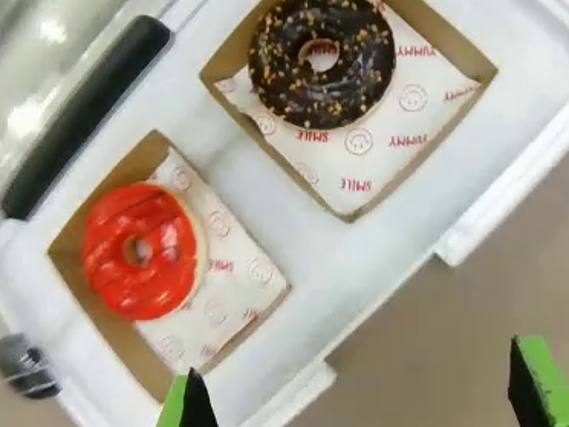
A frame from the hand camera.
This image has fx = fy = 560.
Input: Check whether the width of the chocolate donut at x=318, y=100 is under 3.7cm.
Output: no
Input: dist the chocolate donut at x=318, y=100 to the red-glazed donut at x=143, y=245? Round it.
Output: about 15cm
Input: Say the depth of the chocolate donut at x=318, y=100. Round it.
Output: about 33cm
